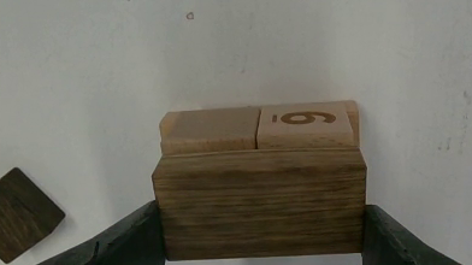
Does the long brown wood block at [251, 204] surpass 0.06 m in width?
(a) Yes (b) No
b
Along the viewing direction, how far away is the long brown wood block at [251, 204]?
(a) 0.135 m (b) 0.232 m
a
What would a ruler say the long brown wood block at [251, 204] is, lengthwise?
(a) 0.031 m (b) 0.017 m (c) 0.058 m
c
